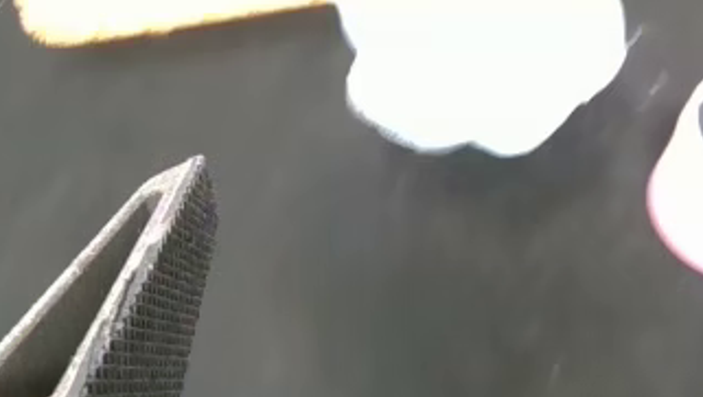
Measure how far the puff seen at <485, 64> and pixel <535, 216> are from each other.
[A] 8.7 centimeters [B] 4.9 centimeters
A
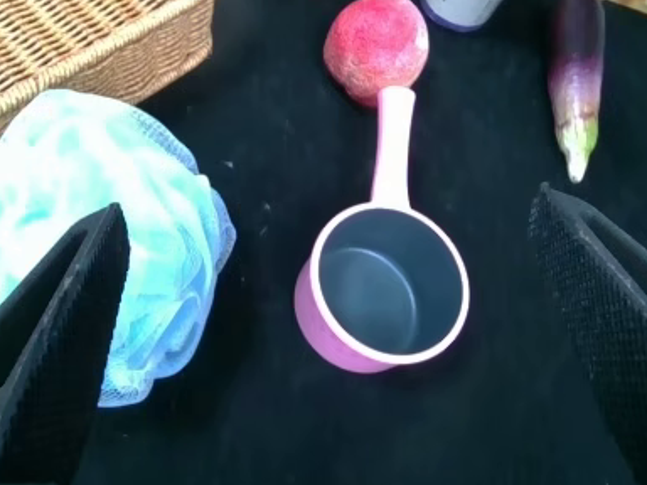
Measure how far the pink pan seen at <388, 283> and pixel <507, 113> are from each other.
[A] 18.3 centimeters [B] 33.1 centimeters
A
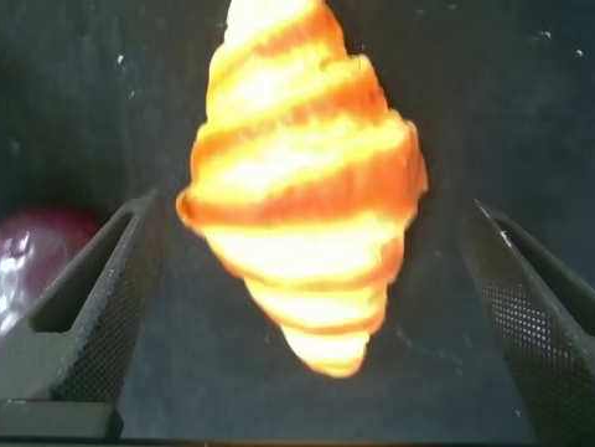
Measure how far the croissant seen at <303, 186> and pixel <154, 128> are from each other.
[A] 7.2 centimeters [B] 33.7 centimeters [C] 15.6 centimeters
A
